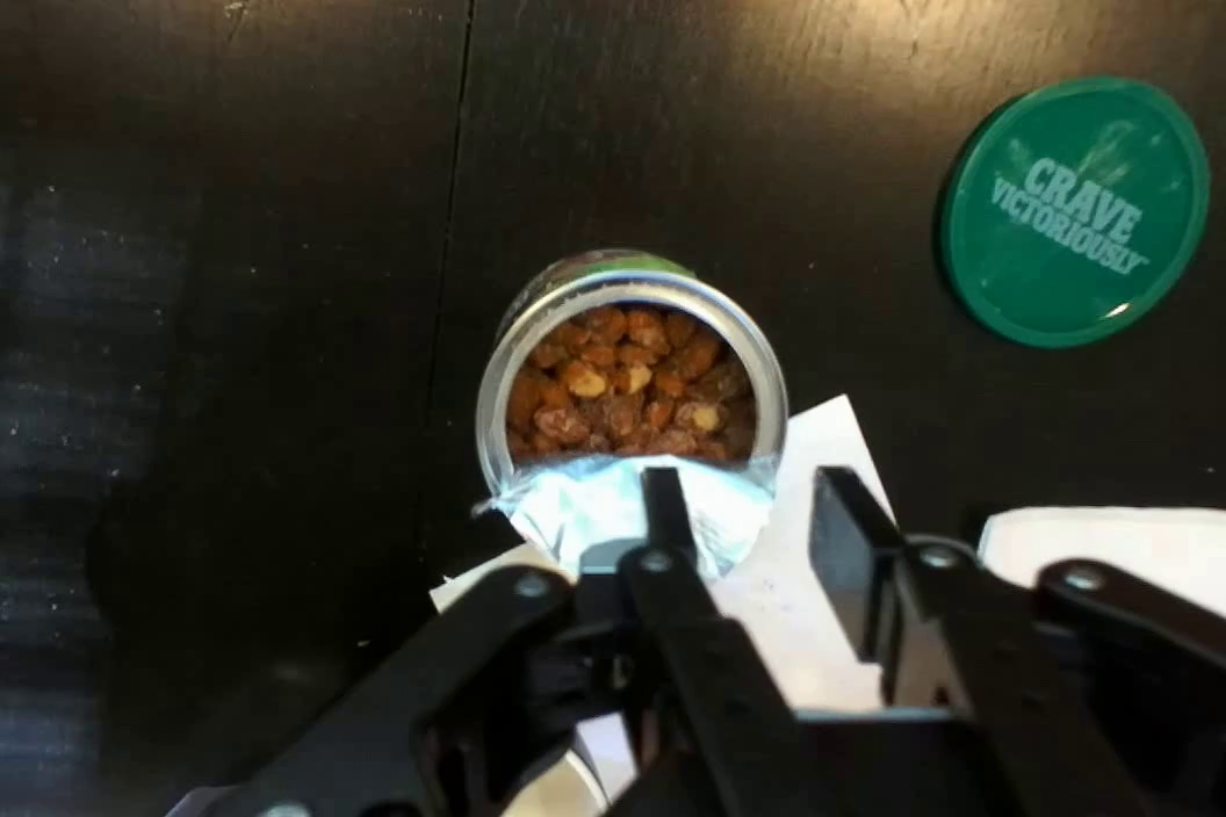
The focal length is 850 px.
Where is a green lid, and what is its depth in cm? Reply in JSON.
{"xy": [1076, 199], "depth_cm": 27.9}
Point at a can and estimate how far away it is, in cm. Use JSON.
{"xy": [669, 288], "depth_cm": 22.1}
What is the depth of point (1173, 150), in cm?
27.4
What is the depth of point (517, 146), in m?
0.270
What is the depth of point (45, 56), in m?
0.255
